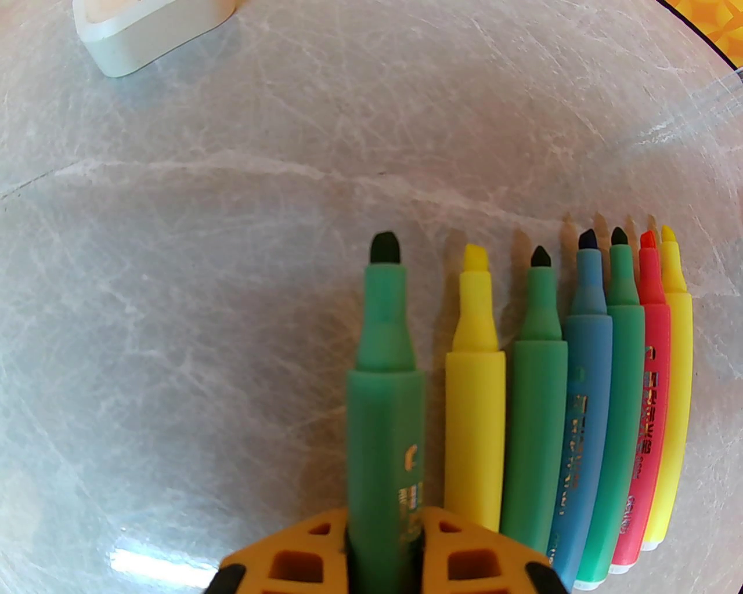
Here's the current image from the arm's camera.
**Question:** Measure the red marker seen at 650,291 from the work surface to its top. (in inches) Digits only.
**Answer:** 0.6

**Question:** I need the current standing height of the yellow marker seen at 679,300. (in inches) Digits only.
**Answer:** 0.6

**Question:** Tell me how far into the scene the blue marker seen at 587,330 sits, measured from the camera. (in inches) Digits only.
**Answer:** 3.7

